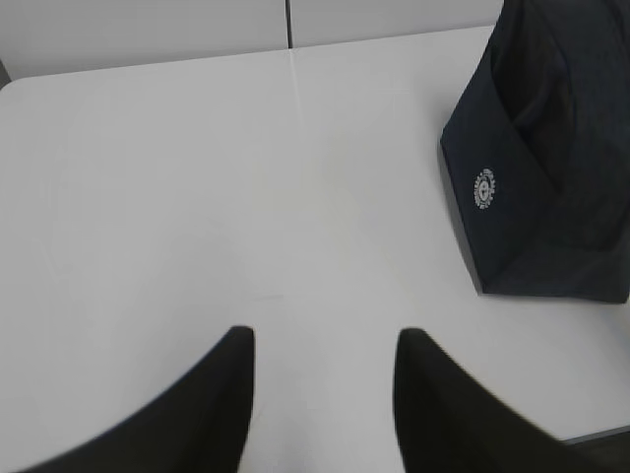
How do point (x=7, y=221) and point (x=237, y=404) compare, which is closer to the camera? Answer: Should be point (x=237, y=404).
What's the spatial distance between point (x=56, y=242) and point (x=237, y=404)? No need to be exact. Answer: About 44 cm apart.
Is it point (x=535, y=340) or point (x=625, y=194) that's closer to the camera? Answer: Point (x=625, y=194), by the look of it.
Estimate the camera's range to point (x=522, y=48). No need to be exact. Answer: I'd say 37 cm.
Where along the depth axis is point (x=67, y=266), counting from the camera? No need to be exact. Answer: It's about 45 cm away.
Let me know the depth of point (x=56, y=242). No need to be exact. Answer: I'd estimate 47 cm.
